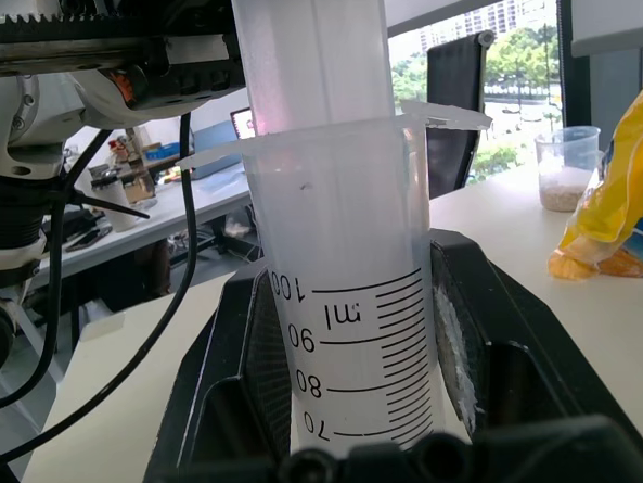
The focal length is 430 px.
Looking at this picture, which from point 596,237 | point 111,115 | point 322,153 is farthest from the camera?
point 596,237

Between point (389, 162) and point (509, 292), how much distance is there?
0.092 feet

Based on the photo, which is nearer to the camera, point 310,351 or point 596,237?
point 310,351

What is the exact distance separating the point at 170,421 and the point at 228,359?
0.037 ft

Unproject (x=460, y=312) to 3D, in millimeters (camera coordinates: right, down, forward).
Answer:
(22, 11, 67)

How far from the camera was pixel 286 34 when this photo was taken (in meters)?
0.069

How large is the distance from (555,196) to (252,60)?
0.530 m

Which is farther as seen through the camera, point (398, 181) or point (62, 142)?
point (62, 142)

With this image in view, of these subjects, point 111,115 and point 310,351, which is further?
point 111,115

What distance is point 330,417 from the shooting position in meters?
0.084

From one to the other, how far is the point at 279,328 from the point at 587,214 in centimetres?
36.4

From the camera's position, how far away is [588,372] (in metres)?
0.062

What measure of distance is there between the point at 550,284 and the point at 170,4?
0.381 m

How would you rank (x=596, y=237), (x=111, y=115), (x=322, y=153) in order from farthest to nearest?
(x=596, y=237)
(x=111, y=115)
(x=322, y=153)

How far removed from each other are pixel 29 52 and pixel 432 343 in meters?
0.104

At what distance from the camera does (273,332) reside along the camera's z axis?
0.256 feet

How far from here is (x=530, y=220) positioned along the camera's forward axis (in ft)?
1.718

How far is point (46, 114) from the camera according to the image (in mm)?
184

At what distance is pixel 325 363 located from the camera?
80 mm

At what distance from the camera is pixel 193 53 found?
11.2 centimetres

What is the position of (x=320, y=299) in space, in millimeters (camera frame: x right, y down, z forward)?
(0, 10, 75)

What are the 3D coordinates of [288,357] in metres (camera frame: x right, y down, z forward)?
(-0.006, 0.022, 0.082)

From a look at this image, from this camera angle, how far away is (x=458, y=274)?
0.071m
